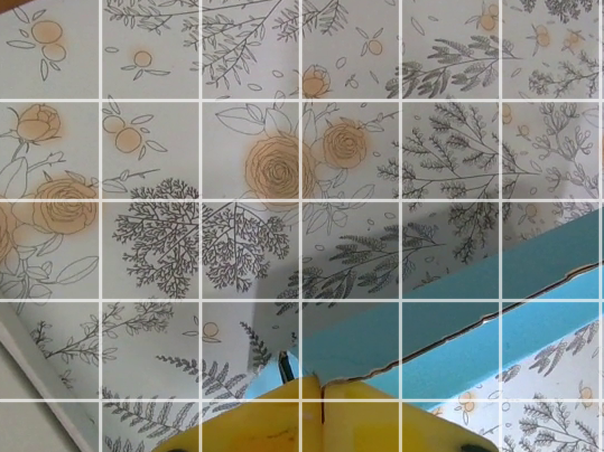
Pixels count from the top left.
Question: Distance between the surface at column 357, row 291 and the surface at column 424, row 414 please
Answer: Approximately 17.6 cm.

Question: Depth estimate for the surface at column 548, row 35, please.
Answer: Approximately 30.7 cm.

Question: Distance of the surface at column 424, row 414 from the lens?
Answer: Approximately 7.1 cm.

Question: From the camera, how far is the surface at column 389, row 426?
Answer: Approximately 6.9 cm.

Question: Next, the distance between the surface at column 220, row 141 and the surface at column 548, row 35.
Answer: Approximately 24.9 cm.

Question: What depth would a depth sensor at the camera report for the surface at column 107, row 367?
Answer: Approximately 20.6 cm.

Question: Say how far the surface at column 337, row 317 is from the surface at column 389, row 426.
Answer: Approximately 17.3 cm.

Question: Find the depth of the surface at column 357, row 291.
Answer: Approximately 24.6 cm.

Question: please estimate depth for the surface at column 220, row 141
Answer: Approximately 23.1 cm.

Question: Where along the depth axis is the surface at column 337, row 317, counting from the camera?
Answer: Approximately 24.2 cm.

